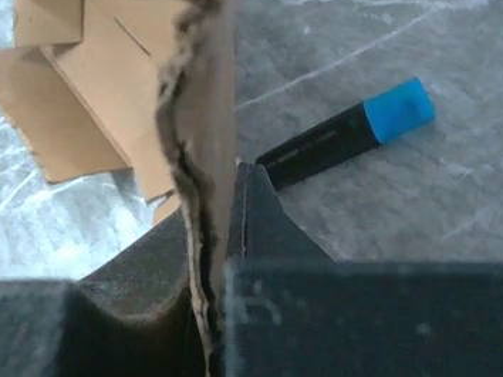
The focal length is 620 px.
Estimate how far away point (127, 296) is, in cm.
7.2
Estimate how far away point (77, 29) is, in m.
0.47
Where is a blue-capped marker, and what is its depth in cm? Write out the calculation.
Position in the image: (372, 123)
Edge pixels: (335, 115), (356, 156)
Size in the image = √((356 − 335)² + (156 − 115)²) = 46 px
True size ≈ 2.5 cm
Distance from the camera = focal length × true size / size in the image = 620 × 2.5 / 46 = 33.7 cm
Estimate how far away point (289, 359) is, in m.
0.03
